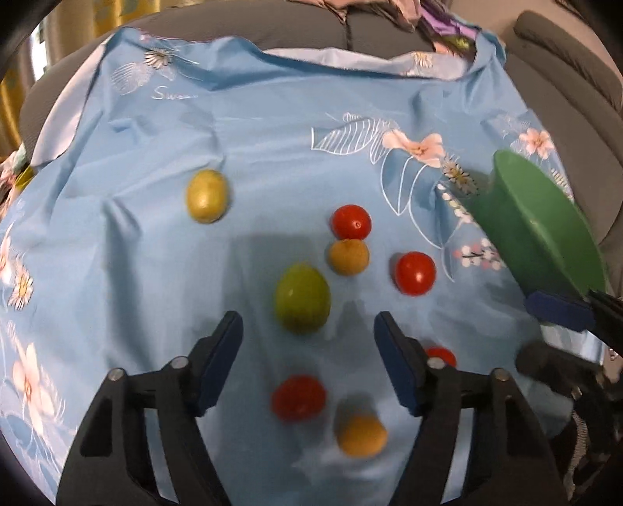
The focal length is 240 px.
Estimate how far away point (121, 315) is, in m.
0.111
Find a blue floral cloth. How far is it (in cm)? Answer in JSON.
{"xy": [155, 272], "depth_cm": 14.7}
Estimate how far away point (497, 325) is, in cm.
13.6
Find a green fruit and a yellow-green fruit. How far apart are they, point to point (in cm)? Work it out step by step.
Green fruit: at (303, 297), depth ≈ 12.6 cm
Yellow-green fruit: at (206, 195), depth ≈ 15.8 cm
Offset in the image plane ≈ 9.8 cm
Depth offset = 15.8 - 12.6 = 3.2 cm
Straight-line distance = √(offset in the image plane² + depth offset²) = √(9.8² + 3.2²) = 10.3 cm
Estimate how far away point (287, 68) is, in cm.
35.5
